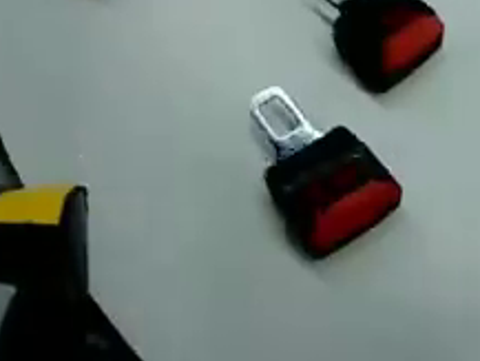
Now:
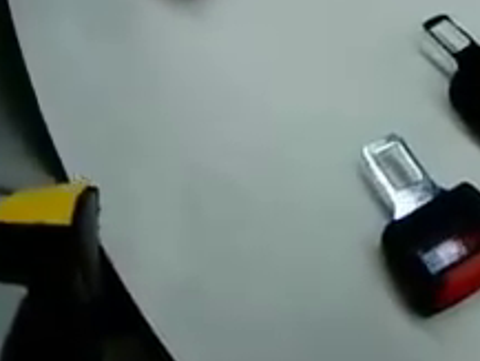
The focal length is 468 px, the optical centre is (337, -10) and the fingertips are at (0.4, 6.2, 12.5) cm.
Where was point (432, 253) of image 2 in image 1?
[309, 194]
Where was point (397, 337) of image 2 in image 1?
[289, 278]
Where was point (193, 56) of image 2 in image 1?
[108, 40]
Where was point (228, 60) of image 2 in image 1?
[140, 39]
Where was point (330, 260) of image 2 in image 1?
[229, 213]
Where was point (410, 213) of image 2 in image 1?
[288, 158]
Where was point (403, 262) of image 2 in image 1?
[291, 207]
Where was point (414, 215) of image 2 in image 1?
[293, 160]
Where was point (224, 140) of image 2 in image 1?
[137, 112]
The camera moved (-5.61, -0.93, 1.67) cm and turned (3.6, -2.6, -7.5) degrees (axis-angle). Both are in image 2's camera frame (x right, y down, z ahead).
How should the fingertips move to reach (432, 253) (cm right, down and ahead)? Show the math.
Same point in image 1: (309, 194)
Lens distortion: too large to triangulate
Depth ≈ 16.7 cm
Right of the camera ≈ 3.9 cm
Down from the camera ≈ 10.8 cm
Offset = (right, down, depth) − fingertips = (3.9, 10.8, 16.7) − (0.4, 6.2, 12.5) = (3.5, 4.6, 4.2) cm
If I closed now, would that point be between the fingertips? no
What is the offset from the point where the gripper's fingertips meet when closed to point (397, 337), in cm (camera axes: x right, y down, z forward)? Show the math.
Same point in image 1: (289, 278)
Lens distortion: too large to triangulate
Depth ≈ 15.9 cm
Right of the camera ≈ 2.5 cm
Down from the camera ≈ 14.9 cm
Offset = (right, down, depth) − fingertips = (2.5, 14.9, 15.9) − (0.4, 6.2, 12.5) = (2.1, 8.7, 3.4) cm
If I closed now, would that point be between the fingertips? no
